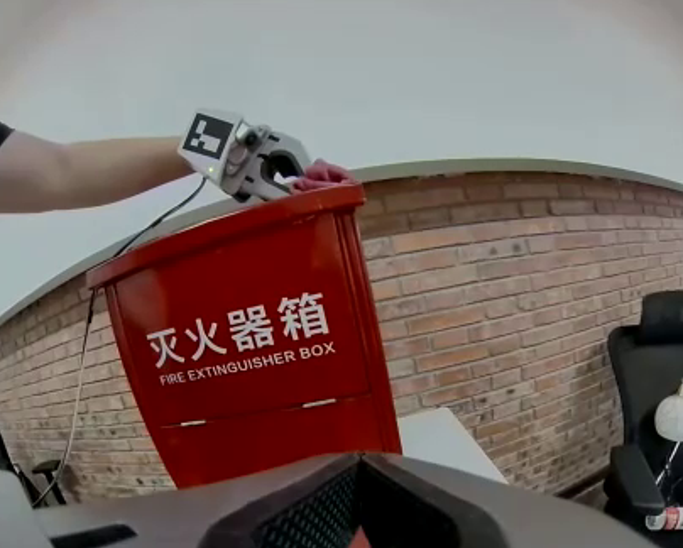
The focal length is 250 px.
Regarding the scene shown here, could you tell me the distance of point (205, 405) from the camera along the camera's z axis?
0.270 meters

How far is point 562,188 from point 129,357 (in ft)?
3.963

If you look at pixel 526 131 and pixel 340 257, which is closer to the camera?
pixel 340 257

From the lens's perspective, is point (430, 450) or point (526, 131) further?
point (526, 131)

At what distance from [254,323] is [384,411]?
0.580ft

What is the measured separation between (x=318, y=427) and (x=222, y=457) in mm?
142

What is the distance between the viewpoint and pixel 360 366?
0.864 feet

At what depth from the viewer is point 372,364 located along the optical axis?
0.263m

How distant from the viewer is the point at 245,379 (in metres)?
0.268

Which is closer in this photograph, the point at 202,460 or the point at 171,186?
the point at 202,460

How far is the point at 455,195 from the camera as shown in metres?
0.719

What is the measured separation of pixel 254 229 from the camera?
0.261 meters

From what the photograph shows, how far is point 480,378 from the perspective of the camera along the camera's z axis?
0.700 m

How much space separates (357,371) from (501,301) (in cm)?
65.4

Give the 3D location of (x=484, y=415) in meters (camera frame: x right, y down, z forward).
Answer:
(0.479, 0.463, 0.696)

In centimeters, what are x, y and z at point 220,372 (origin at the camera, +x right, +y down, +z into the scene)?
(-14.2, 10.9, 26.9)

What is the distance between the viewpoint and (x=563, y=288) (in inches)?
27.86

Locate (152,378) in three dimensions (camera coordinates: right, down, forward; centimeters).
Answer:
(-24.4, 12.2, 27.3)

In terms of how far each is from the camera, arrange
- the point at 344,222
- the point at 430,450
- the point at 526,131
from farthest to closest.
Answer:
1. the point at 526,131
2. the point at 430,450
3. the point at 344,222

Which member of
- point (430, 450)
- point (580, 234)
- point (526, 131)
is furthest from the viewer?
point (580, 234)

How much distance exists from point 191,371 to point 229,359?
55 millimetres

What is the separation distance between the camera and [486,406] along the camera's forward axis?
27.42 inches

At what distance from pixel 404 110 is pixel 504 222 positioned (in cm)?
44.2
